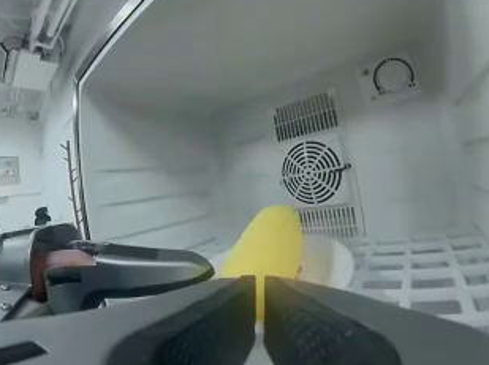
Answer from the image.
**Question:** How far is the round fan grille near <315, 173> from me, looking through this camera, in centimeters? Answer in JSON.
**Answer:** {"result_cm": 29.5}

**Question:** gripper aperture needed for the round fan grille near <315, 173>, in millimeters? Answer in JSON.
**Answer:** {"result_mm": 81}

